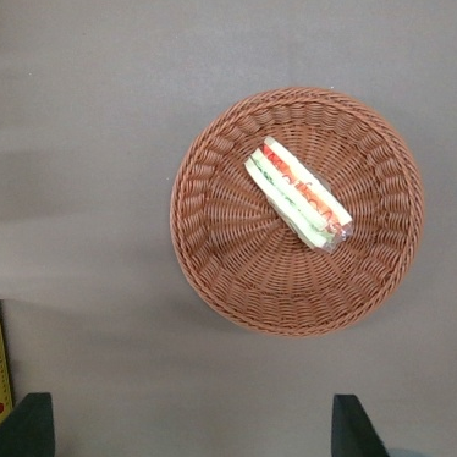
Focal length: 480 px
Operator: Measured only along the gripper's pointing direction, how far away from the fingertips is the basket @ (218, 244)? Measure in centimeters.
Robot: 44.3
